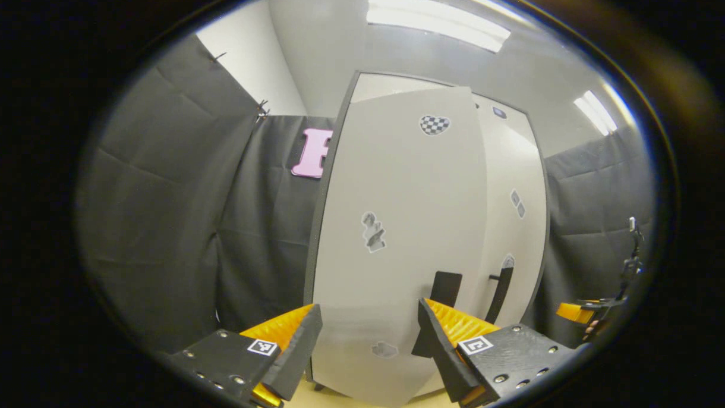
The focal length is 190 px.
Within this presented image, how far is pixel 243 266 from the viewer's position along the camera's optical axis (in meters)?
0.81

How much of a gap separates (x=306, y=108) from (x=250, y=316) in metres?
3.05

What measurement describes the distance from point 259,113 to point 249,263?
1128 mm

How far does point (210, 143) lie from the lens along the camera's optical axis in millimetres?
711

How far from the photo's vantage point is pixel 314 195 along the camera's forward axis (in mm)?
962

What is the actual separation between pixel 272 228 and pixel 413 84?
3.039 feet

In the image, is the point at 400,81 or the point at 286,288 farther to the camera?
the point at 286,288

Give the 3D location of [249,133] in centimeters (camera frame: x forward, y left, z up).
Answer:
(101.1, 74.6, 53.2)

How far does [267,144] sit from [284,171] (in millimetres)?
262

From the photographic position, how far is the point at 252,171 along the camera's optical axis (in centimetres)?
95.5

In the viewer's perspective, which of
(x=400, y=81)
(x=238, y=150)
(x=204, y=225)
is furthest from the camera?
(x=238, y=150)

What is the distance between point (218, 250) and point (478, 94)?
1.38 meters

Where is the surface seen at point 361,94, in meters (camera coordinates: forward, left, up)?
(0.401, 0.003, 0.309)

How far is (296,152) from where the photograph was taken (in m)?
1.01

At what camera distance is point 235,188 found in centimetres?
90.9

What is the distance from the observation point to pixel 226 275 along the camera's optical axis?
2.522 feet

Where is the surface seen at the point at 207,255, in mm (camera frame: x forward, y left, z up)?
(706, 812, -296)

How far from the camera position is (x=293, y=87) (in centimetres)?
198.7

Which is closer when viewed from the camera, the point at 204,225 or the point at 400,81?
the point at 400,81

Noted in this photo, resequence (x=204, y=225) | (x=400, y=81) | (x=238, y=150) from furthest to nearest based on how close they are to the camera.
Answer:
(x=238, y=150)
(x=204, y=225)
(x=400, y=81)

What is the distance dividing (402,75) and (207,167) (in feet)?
3.22

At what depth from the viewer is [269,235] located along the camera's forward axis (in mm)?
881
